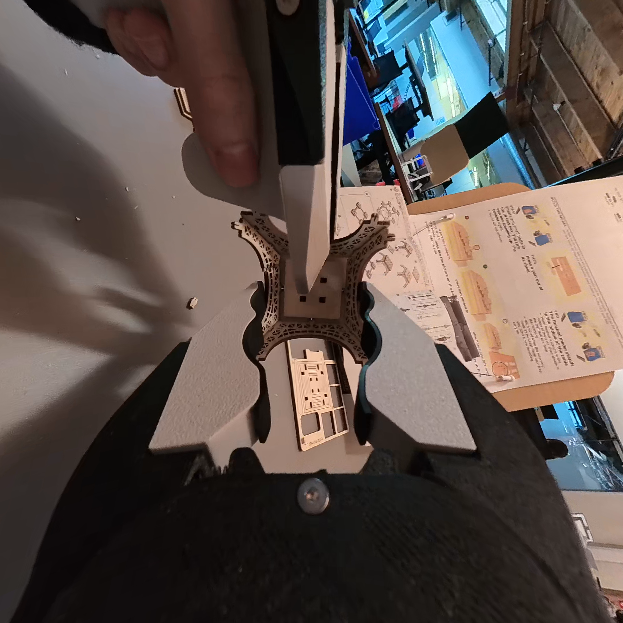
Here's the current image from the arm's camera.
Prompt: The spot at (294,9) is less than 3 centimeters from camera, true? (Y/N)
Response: N

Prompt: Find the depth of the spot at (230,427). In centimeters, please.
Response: About 6.6 centimeters.

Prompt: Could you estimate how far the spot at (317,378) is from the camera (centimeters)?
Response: I'd estimate 28.1 centimeters.

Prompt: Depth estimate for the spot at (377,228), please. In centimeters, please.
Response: Depth: 12.7 centimeters.

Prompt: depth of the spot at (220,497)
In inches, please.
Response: About 2.0 inches.

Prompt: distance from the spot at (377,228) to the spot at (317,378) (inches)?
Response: It's about 7.5 inches.

